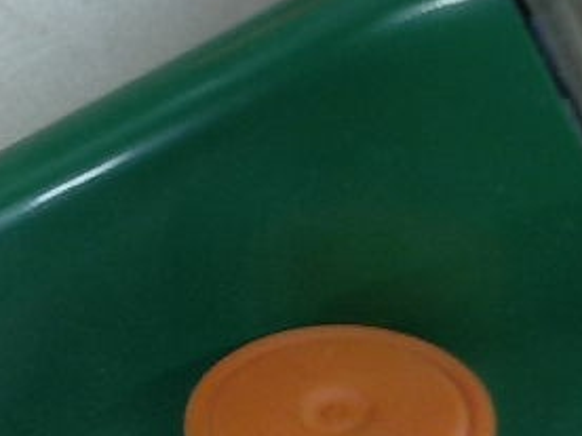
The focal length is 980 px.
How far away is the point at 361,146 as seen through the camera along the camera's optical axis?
0.16m

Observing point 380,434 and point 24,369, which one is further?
point 24,369

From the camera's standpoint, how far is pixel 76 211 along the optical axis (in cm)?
17.1

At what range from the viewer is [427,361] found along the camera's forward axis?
0.536ft

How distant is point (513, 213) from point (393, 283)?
0.078 feet

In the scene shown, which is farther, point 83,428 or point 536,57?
point 83,428

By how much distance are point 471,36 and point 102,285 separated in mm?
79

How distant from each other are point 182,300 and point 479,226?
2.13 inches

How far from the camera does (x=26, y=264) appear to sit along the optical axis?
17.7cm

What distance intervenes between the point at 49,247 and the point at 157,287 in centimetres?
2.1

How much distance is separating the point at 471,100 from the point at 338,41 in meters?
0.02

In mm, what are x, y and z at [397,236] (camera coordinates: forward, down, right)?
(166, 3, 18)

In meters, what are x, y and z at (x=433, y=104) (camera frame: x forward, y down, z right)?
(0.155, -0.018, 0.023)

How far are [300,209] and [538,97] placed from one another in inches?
1.69

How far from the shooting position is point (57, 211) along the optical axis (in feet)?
0.56

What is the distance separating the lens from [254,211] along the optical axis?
16.7cm

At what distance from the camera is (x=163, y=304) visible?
0.581ft

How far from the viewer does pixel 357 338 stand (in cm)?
16.9

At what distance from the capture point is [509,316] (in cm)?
17.0

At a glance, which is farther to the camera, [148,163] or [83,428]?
[83,428]

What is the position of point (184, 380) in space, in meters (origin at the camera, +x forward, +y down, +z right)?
(0.184, 0.030, -0.020)
